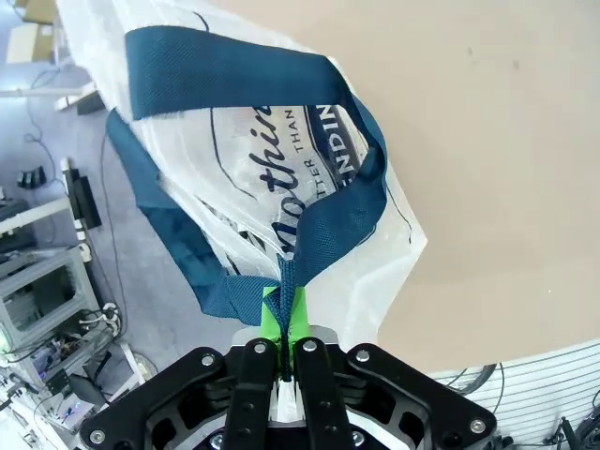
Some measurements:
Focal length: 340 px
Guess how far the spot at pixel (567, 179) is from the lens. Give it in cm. 32.5 cm.
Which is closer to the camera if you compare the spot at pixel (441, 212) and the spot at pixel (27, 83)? The spot at pixel (441, 212).
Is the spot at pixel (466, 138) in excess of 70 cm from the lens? No.
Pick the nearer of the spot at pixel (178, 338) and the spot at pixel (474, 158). The spot at pixel (474, 158).
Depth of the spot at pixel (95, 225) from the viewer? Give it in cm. 171.4 cm.
